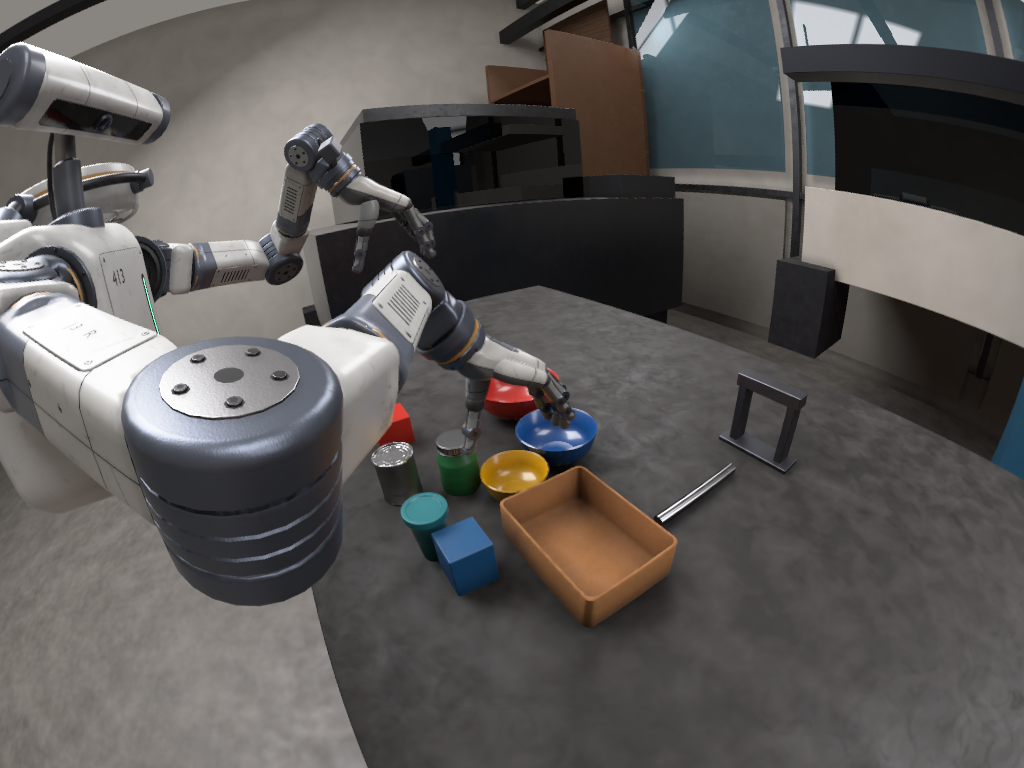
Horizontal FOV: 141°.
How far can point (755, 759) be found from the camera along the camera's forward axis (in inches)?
7.68

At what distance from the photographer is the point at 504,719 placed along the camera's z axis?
0.273 m

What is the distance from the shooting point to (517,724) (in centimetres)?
26.8

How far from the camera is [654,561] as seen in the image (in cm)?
35.8

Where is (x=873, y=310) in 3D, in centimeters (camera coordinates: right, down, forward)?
(262.7, -53.4, 217.6)

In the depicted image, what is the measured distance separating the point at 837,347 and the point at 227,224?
5688 millimetres

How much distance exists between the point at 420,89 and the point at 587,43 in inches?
80.42

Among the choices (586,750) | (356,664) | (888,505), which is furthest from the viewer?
(888,505)

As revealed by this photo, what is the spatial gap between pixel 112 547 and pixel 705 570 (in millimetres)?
2674

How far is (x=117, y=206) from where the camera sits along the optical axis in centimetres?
40.5

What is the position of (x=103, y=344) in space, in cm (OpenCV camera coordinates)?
(-17.5, -1.7, 11.5)

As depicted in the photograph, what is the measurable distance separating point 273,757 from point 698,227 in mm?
4419

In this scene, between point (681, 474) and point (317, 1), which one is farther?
point (317, 1)

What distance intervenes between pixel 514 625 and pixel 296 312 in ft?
14.832

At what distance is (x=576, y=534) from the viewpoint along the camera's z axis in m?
0.467

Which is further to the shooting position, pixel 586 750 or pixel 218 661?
pixel 218 661

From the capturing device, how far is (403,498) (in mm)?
535

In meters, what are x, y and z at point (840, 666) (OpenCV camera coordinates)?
(0.316, 0.271, 0.242)

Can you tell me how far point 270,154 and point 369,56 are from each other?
153.7 centimetres

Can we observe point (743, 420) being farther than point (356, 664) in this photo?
Yes

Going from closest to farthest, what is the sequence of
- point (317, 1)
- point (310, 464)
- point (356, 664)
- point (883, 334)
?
point (310, 464), point (356, 664), point (883, 334), point (317, 1)

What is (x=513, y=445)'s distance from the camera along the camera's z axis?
0.654m

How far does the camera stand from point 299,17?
9.108ft
